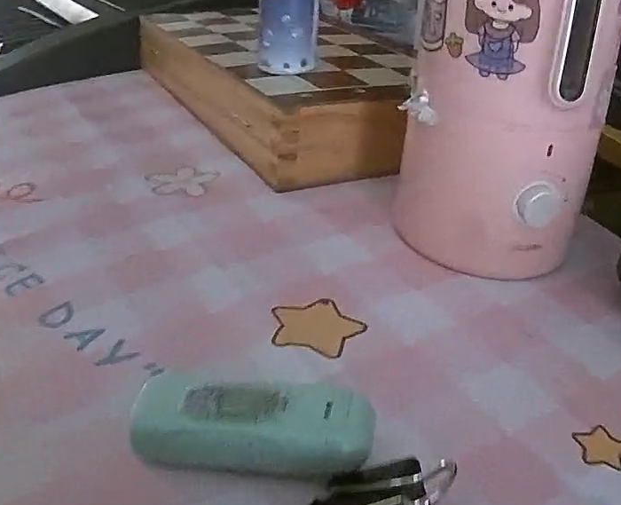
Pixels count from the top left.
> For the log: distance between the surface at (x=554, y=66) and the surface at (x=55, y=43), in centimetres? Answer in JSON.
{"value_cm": 44}
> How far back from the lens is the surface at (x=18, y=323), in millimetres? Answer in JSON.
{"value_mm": 235}
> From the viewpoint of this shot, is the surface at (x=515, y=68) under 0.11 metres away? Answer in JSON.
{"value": false}
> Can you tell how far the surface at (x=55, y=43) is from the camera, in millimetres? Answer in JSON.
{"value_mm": 518}
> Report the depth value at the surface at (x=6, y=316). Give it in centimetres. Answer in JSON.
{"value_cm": 24}
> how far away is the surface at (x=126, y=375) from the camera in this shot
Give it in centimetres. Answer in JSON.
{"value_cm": 21}
